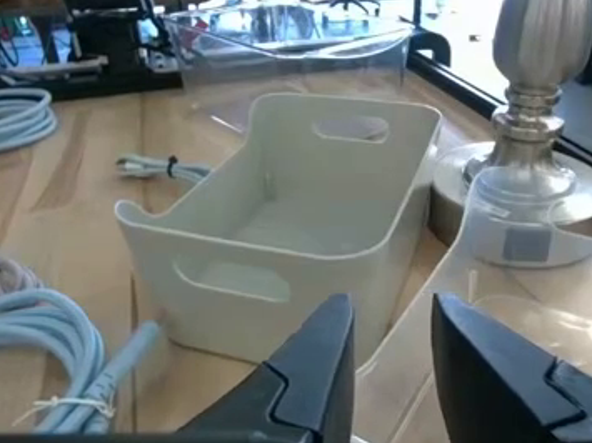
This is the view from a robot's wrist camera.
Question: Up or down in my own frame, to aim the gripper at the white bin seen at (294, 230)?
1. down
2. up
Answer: 1.

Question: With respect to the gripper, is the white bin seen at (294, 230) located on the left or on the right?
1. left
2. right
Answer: 1.

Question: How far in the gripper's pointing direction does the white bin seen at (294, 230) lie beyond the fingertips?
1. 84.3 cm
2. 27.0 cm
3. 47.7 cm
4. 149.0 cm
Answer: 2.

